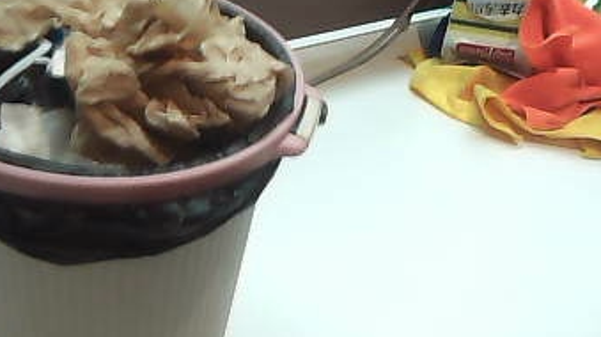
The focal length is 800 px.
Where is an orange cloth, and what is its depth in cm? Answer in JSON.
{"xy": [585, 68], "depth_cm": 95.8}
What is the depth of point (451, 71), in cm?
100.9
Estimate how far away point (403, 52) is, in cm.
109.0
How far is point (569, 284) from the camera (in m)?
0.76
